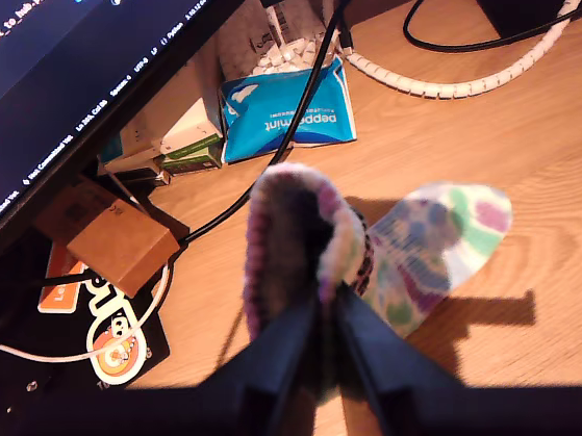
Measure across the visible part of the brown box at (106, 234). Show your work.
True span ≈ 5.4 cm
Edge pixels: (86, 263), (129, 203)
Span in pixels = √((129 − 86)² + (263 − 203)²) = 74 px
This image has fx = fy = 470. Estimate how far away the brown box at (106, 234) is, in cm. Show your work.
Depth = focal length × true span / span in pixels = 470 × 5.4 / 74 = 34.3 cm
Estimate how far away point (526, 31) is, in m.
0.391
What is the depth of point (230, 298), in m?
0.374
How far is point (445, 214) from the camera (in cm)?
34.0
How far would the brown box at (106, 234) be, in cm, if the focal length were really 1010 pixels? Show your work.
Depth = focal length × true span / span in pixels = 1010 × 5.4 / 74 = 73.7 cm
